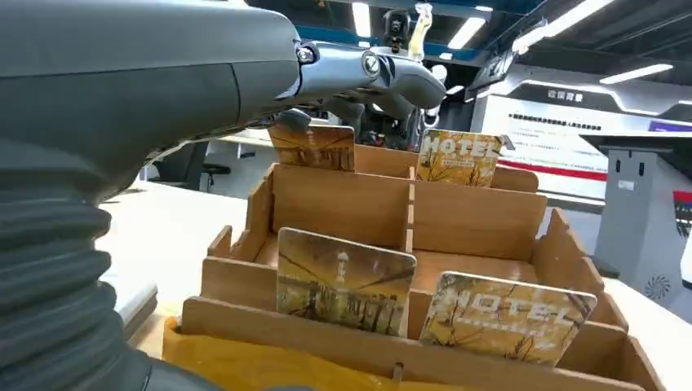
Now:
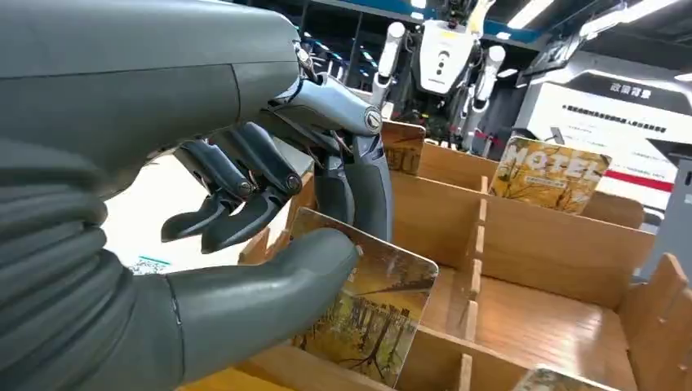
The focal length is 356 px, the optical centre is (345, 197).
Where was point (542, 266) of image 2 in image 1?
[467, 234]
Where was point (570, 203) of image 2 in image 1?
[480, 178]
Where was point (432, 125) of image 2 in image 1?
[389, 143]
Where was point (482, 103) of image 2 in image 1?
[432, 118]
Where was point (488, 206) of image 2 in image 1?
[415, 189]
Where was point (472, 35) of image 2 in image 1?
[415, 57]
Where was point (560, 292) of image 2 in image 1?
[485, 254]
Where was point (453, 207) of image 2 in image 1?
[388, 195]
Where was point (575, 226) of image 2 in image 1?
[487, 197]
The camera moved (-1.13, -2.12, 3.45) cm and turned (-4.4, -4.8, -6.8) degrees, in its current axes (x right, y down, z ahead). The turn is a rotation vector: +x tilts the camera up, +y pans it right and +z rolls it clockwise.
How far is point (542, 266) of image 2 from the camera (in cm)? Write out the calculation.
In image 1: (467, 234)
Lens distortion: small
Corrected for the turn = (467, 234) rotated by (4.4, 4.8, 6.8) degrees = (497, 224)
Disparity in x = 497 - 542 = -45 px
Pixels from centre = 497 - 345 = 152 px
Depth = (focal length * move right - pixels from centre * move ahead) / disparity = (356 * (-1.13) - 152 * 3.45) / (-45) = (-402.28 - 524.4) / (-45) = -926.68 / (-45) = 20.6 cm
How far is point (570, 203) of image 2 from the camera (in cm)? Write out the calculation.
In image 1: (480, 178)
Lens distortion: small
Corrected for the turn = (480, 178) rotated by (4.4, 4.8, 6.8) degrees = (519, 168)
Disparity in x = 519 - 570 = -51 px
Pixels from centre = 519 - 345 = 174 px
Depth = (focal length * move right - pixels from centre * move ahead) / disparity = (356 * (-1.13) - 174 * 3.45) / (-51) = (-402.28 - 600.3) / (-51) = -1002.58 / (-51) = 19.7 cm
